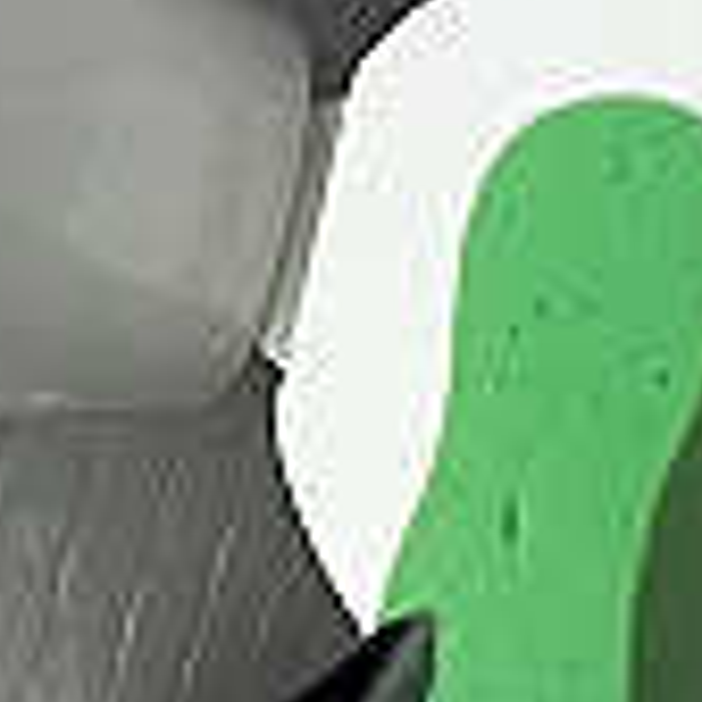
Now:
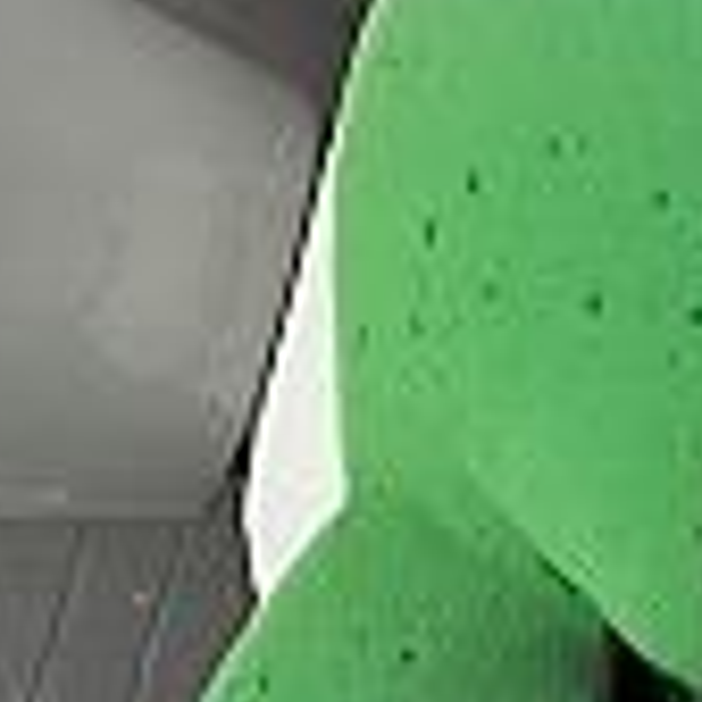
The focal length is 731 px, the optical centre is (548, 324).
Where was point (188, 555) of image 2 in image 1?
[196, 421]
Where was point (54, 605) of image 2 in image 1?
[82, 464]
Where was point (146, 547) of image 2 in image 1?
[159, 418]
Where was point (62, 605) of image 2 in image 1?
[89, 464]
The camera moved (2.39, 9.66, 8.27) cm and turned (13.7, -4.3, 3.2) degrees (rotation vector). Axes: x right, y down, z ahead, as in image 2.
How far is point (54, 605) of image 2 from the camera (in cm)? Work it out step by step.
In image 1: (82, 464)
Lens distortion: small
Corrected for the turn = (82, 464) rotated by (-13.7, 4.3, -3.2) degrees = (136, 673)
Disparity in x = 136 - 54 = 82 px
Pixels from centre = 136 - 548 = -412 px
Depth = (focal length * move right - pixels from centre * move ahead) / disparity = (731 * 2.39 - (-412) * 8.27) / 82 = (1747.09 - (-3407.24)) / 82 = 5154.33 / 82 = 62.9 cm
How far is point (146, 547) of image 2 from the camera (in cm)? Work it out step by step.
In image 1: (159, 418)
Lens distortion: small
Corrected for the turn = (159, 418) rotated by (-13.7, 4.3, -3.2) degrees = (216, 619)
Disparity in y = 619 - 547 = 72 px
Pixels from centre = 619 - 324 = 295 px
Depth = (focal length * move down - pixels from centre * move ahead) / disparity = (731 * 9.66 - 295 * 8.27) / 72 = (7061.46 - 2439.65) / 72 = 4621.81 / 72 = 64.2 cm
